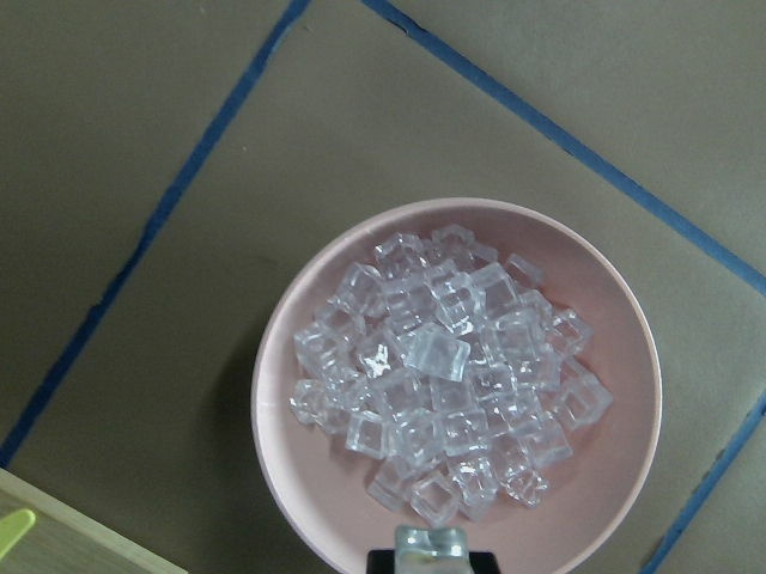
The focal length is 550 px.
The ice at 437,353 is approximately 2.1 centimetres in width.
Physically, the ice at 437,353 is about 3.0 centimetres in length.
